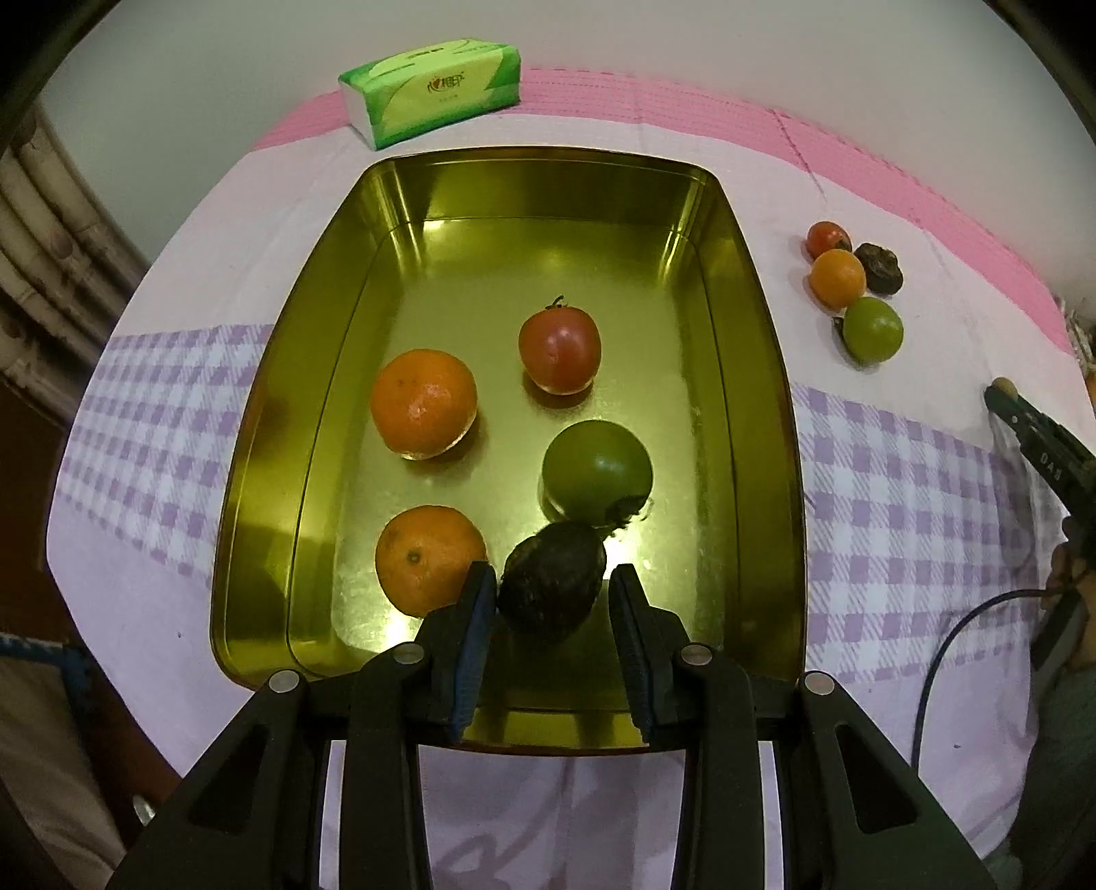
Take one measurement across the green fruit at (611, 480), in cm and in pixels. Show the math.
True size ≈ 3.7 cm
Edges: (542, 461), (650, 491)
Apparent size = √((650 - 542)² + (491 - 461)²) = 112 px
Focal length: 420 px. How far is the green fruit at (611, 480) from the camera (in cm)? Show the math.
Distance = focal length × true size / apparent size = 420 × 3.7 / 112 = 13.9 cm
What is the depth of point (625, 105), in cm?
28.3
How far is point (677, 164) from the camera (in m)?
0.167
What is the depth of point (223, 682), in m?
0.129
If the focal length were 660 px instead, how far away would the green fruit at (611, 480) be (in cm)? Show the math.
Distance = focal length × true size / apparent size = 660 × 3.7 / 112 = 21.8 cm
